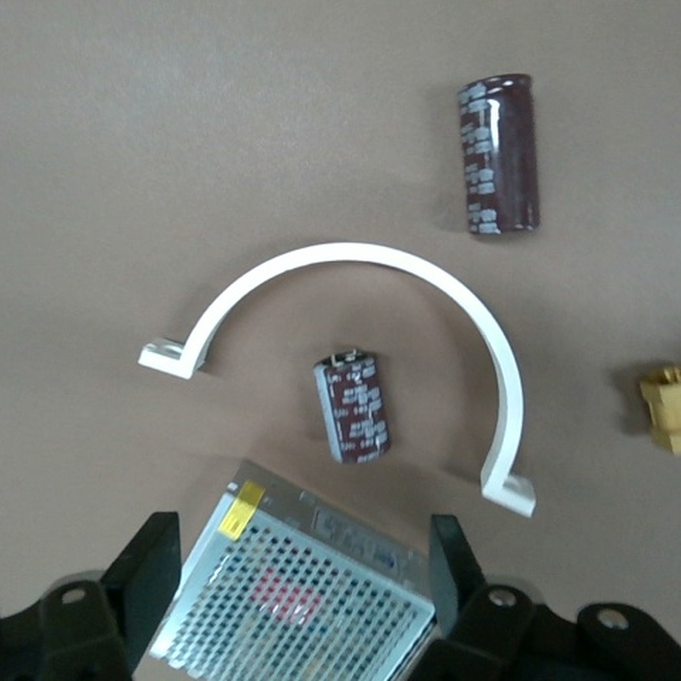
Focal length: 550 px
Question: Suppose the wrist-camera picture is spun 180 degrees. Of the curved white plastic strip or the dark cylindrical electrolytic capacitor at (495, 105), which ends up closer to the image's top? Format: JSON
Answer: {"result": "the curved white plastic strip"}

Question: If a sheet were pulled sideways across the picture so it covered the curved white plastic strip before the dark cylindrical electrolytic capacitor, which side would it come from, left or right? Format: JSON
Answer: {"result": "left"}

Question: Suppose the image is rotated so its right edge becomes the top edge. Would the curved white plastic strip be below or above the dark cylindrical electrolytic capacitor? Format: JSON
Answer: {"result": "below"}

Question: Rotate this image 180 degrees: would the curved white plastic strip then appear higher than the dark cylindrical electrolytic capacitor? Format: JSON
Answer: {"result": "yes"}

